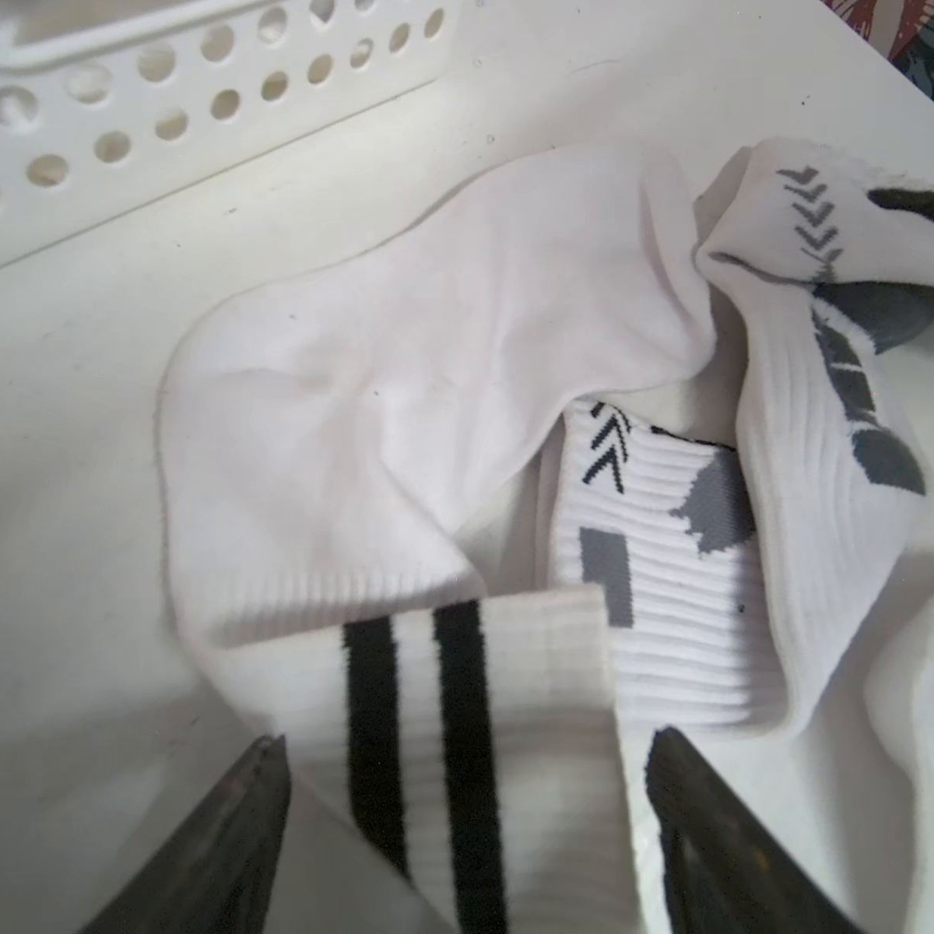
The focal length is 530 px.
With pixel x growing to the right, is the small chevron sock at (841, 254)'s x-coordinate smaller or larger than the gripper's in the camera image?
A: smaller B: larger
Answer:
B
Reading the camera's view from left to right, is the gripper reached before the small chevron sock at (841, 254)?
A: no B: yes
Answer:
B
